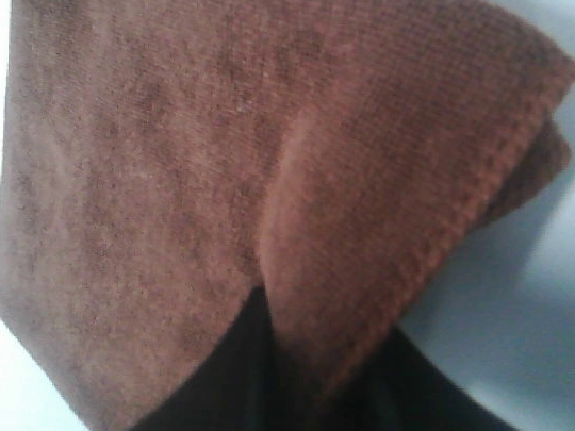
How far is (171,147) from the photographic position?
139mm

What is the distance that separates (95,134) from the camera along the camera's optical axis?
0.533 feet

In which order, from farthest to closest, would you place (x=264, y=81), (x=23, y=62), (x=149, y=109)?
(x=23, y=62) → (x=149, y=109) → (x=264, y=81)

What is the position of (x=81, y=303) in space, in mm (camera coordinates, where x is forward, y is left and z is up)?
(179, 67, -29)

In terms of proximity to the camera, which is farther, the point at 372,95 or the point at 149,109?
the point at 149,109

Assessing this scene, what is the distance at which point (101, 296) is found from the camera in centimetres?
17.1

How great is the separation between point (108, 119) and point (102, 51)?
0.020 meters

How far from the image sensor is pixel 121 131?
153 millimetres

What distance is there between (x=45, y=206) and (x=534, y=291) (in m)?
0.158

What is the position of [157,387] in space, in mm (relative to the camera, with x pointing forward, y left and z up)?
(156, 37, -49)

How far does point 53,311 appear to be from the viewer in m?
0.191

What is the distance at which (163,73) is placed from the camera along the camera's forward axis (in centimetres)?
13.8

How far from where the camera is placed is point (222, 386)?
3.13 inches

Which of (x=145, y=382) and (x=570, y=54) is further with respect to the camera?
(x=145, y=382)

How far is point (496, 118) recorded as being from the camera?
81 mm

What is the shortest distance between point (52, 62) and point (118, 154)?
4.5cm

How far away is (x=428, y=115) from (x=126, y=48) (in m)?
0.095

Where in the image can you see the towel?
(230,142)
